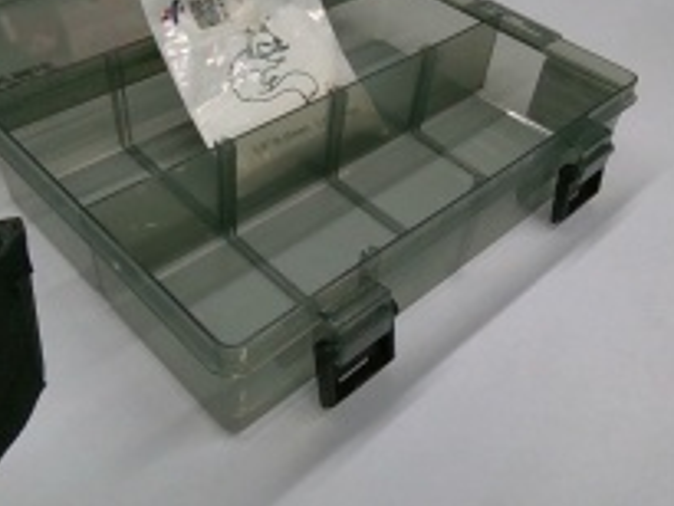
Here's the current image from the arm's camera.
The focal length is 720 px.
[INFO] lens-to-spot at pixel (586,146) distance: 24.6 cm
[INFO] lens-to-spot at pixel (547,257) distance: 25.4 cm
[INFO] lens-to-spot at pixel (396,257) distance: 19.6 cm
